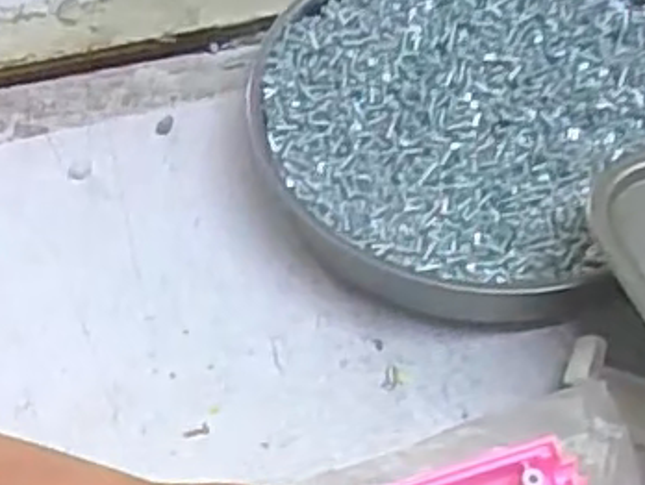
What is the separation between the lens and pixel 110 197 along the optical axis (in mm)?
334

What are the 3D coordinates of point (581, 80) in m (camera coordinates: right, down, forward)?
(0.077, -0.048, 0.327)

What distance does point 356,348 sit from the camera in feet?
0.98

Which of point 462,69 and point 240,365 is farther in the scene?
point 462,69

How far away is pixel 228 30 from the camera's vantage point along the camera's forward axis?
364mm

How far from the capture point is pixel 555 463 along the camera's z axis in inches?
9.22

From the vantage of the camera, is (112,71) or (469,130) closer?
(469,130)

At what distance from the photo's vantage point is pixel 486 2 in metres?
0.35

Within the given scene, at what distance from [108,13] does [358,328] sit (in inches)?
5.76

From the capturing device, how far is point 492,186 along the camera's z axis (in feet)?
1.02

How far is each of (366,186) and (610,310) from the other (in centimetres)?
7.6

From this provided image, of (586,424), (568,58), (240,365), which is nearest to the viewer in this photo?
(586,424)

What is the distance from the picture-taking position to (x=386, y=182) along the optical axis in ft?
1.03

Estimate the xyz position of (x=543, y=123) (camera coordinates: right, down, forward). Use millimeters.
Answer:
(65, -35, 321)

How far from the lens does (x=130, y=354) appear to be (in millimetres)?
299

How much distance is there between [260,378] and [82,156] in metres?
0.10

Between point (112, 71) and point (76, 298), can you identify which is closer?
point (76, 298)

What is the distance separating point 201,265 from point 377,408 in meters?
0.07

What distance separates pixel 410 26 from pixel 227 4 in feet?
0.22

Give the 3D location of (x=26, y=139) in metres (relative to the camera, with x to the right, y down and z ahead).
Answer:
(-0.095, -0.033, 0.347)

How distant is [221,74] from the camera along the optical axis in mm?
360

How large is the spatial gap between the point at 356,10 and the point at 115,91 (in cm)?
8.4

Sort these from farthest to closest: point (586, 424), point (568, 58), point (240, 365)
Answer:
1. point (568, 58)
2. point (240, 365)
3. point (586, 424)
